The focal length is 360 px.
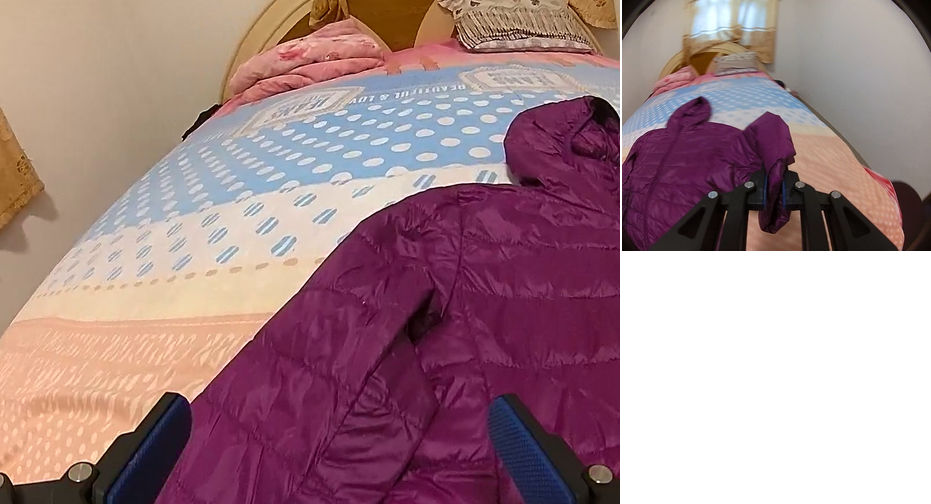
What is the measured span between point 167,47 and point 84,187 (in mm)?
917

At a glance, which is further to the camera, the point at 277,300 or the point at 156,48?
the point at 156,48

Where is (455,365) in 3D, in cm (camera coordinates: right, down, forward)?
(8.7, 6.7, 19.6)

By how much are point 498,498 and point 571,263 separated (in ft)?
0.623

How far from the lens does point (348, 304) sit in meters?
0.241

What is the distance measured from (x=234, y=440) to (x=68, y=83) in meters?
1.925

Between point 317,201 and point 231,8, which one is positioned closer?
point 317,201

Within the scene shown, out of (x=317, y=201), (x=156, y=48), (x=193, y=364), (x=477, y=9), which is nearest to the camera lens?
(x=193, y=364)

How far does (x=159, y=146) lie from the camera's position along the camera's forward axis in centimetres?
202.9

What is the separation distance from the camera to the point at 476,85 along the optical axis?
28.51 inches

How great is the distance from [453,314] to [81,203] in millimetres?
1785

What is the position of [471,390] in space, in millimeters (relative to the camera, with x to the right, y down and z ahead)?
(92, 78, 179)

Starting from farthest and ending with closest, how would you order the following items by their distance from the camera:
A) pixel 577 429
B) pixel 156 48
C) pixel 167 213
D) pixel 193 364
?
1. pixel 156 48
2. pixel 167 213
3. pixel 193 364
4. pixel 577 429

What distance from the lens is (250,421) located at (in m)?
0.212

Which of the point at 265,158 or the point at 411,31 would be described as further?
the point at 411,31

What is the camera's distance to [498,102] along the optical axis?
58.4 centimetres

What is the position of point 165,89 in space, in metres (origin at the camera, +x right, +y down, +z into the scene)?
(-0.875, -0.990, 1.885)

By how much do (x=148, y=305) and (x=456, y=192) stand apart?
0.355 meters

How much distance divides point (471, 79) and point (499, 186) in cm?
64.3

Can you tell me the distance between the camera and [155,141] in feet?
6.533

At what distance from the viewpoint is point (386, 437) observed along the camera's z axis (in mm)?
167

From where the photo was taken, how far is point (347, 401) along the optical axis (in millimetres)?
186

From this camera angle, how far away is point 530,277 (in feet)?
0.756
